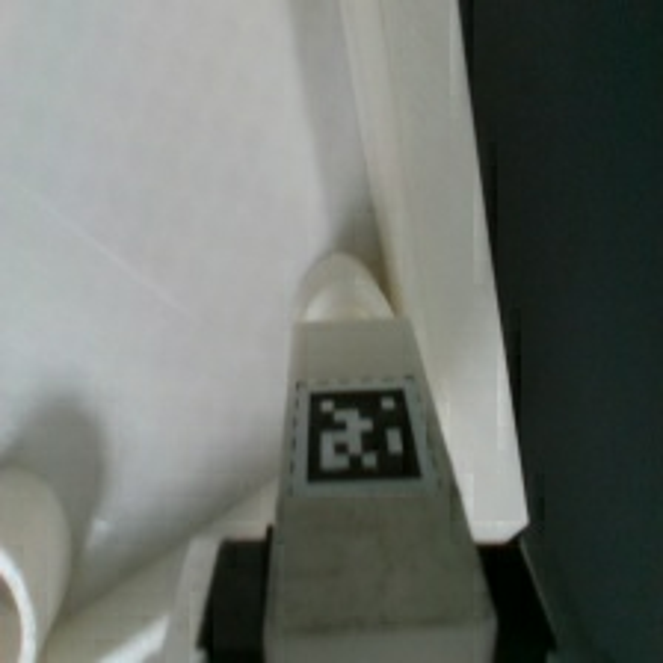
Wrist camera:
Prompt: Now find how far point 596,39 is from point 152,368. Measure in centimeters.
Response: 16.5 centimetres

Prompt: Between point 483,466 and point 155,430, what's the distance in centimeters?
Response: 10.8 centimetres

Prompt: i need the depth for point 483,466
Measure in centimeters.
Response: 14.7 centimetres

Prompt: is point 16,557 nearer to camera compared to point 596,39
Yes or no?
Response: Yes

Prompt: What's the camera depth reading for point 19,146 in centimeters?
Response: 14.2 centimetres

Prompt: Guess how far point 108,45 is from the lens. Measure in centimeters.
Response: 14.2 centimetres

Prompt: Is the gap between the camera and point 152,368 smaller than 30 centimetres? Yes or no?
Response: Yes

